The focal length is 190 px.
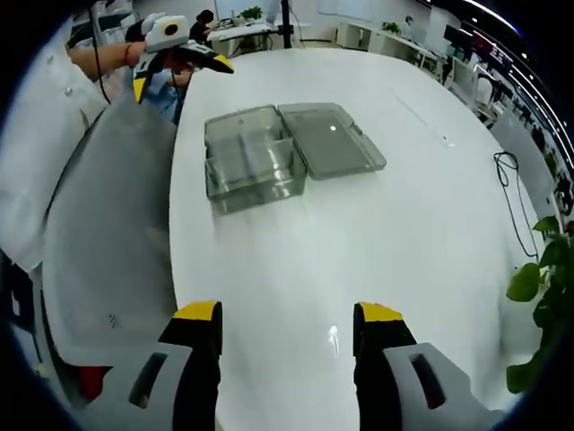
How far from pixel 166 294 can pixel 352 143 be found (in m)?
0.334

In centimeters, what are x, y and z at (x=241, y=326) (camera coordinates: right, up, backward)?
(-4.8, -11.3, -17.4)

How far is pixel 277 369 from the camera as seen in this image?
0.499 ft

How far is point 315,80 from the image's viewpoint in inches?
15.94

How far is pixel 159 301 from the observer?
173 mm

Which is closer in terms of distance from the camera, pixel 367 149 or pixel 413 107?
pixel 367 149

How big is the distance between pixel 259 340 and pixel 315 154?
0.770 ft

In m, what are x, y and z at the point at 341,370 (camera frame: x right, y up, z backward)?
(0.058, -0.162, -0.149)

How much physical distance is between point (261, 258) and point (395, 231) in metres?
0.173

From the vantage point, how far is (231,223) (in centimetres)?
22.6

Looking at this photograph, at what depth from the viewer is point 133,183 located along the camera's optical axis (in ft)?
0.721

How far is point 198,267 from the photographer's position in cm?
20.2

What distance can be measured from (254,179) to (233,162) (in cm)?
4.8

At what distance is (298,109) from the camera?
0.283 meters

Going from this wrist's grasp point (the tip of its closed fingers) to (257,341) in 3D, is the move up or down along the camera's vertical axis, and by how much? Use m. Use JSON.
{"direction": "down", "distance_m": 0.066}

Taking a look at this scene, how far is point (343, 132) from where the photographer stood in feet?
0.889

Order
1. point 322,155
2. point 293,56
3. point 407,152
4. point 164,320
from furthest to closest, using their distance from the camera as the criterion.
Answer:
point 293,56, point 407,152, point 322,155, point 164,320

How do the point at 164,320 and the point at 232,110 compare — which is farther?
the point at 232,110

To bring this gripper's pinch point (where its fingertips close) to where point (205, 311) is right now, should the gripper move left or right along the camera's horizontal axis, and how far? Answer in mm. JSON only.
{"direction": "left", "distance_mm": 48}

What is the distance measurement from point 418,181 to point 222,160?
317mm

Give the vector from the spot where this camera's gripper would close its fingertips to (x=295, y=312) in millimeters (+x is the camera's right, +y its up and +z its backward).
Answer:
(5, -35, -55)

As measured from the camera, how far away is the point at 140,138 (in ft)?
0.800

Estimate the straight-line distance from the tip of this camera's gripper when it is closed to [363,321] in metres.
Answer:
0.058

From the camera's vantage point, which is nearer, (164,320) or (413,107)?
(164,320)

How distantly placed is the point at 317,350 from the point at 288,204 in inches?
6.90

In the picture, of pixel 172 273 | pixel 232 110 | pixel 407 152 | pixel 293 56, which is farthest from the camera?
pixel 293 56

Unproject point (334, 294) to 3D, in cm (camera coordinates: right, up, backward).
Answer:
(5.1, -8.0, -18.8)
